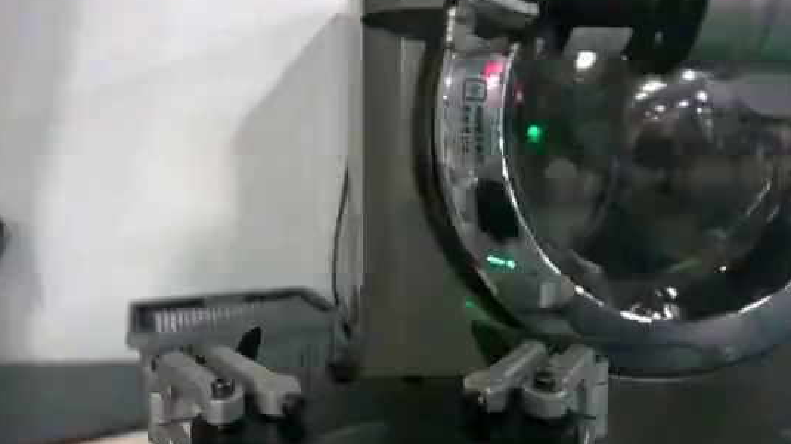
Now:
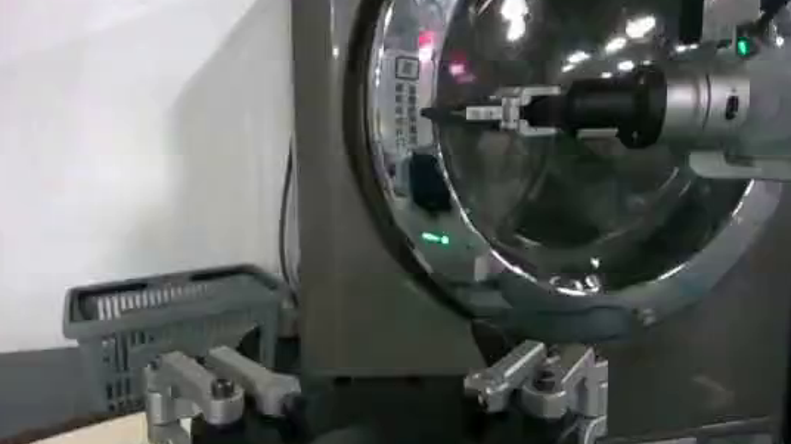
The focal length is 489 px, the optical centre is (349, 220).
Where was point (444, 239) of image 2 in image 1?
[510, 263]
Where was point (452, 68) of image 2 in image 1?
[520, 92]
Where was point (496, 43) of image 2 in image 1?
[566, 69]
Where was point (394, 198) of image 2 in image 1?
[461, 222]
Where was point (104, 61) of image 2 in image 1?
[175, 89]
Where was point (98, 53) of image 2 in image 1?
[170, 82]
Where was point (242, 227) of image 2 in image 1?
[296, 251]
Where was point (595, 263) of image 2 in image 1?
[672, 292]
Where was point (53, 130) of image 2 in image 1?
[126, 152]
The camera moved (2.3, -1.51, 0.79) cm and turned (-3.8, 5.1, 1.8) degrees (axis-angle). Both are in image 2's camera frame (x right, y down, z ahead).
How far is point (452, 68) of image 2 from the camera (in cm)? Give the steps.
Match in image 1: (520, 92)
Lens distortion: small
Without the rotation = (520, 92) rotated by (3.8, -5.1, -1.8) degrees = (471, 56)
Shift in x = 471 - 452 = 19 px
Pixels from centre = 471 - 349 = 122 px
Depth = (focal length * move right - pixels from centre * move ahead) / shift = (489 * 2.3 - 122 * 0.79) / 19 = (1124.7 - 96.38) / 19 = 1028.32 / 19 = 54.1 cm
